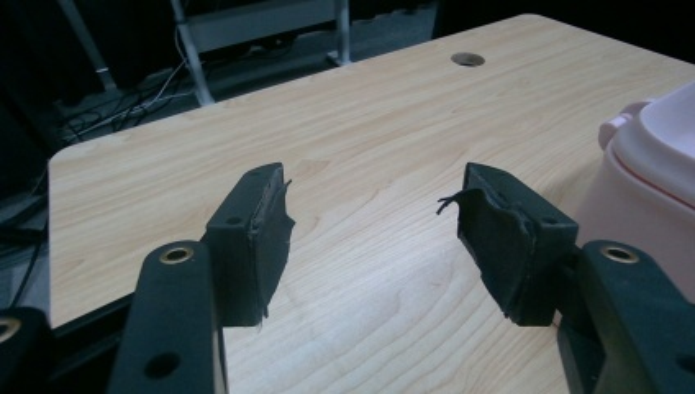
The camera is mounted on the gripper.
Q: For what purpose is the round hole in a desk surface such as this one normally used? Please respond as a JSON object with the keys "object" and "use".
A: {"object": "round hole in the desk surface", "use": "passing cables through the desk"}
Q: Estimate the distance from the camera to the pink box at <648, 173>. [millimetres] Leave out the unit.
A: 152
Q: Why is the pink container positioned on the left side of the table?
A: The pink container is in fact on the right side of the view, not the left.
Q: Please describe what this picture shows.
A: The picture shows the two dark, worn jaws of an open gripper above a light wood-grain table, with a pink container at the right and cables and metal supports in the dim background.
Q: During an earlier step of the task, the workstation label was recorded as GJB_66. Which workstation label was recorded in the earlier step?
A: The label was GJB_66.
